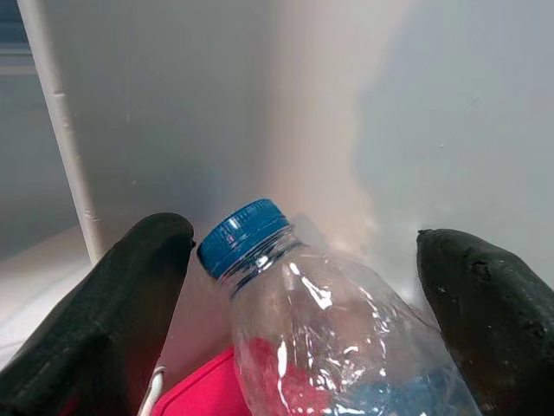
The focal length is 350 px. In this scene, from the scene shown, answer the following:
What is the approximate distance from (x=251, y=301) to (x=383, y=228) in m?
0.051

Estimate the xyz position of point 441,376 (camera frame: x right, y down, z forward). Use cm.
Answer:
(3.8, 4.0, 8.1)

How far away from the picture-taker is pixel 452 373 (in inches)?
3.27

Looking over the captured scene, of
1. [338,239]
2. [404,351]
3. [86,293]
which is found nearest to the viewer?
[86,293]

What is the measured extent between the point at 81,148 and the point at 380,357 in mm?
89

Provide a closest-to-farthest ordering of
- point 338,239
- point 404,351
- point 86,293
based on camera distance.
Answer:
point 86,293 < point 404,351 < point 338,239

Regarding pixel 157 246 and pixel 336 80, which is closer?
pixel 157 246

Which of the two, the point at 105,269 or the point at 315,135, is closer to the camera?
the point at 105,269

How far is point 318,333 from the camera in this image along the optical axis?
0.088m

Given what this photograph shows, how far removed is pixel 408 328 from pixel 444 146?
0.169 feet

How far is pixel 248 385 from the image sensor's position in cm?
9.2

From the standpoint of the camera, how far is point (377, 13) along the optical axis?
3.79 inches

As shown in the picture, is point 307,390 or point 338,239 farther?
point 338,239

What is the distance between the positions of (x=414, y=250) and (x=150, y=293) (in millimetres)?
79

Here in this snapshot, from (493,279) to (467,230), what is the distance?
0.130 ft

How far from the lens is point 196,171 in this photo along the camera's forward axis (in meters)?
0.108

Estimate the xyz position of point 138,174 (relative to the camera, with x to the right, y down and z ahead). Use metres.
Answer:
(-0.038, -0.008, 0.097)

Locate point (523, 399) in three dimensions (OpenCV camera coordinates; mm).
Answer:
(43, 34, 62)

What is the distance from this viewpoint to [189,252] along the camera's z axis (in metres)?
0.099

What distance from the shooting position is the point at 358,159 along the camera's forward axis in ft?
0.365

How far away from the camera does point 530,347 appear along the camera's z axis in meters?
0.060

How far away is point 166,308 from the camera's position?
0.080 meters

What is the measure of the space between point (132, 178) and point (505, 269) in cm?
9.1
